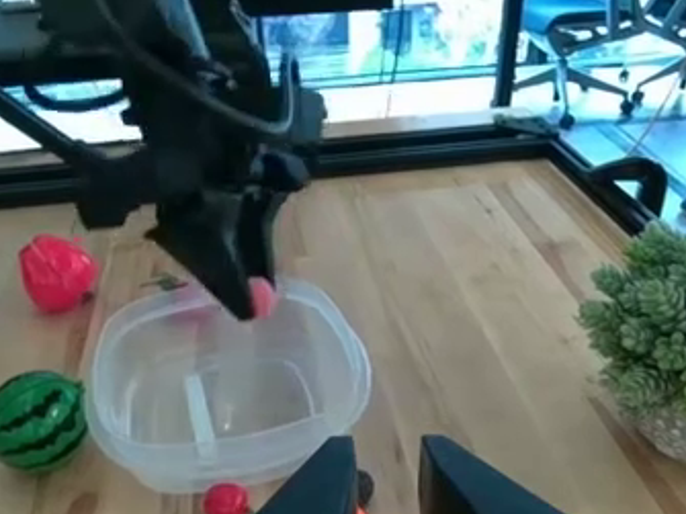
how far is the striped green ball in front of gripper along the direction its pointing
A) 10.0 inches
B) 4.8 inches
A)
Is the striped green ball further left than the gripper is?
A) No
B) Yes
B)
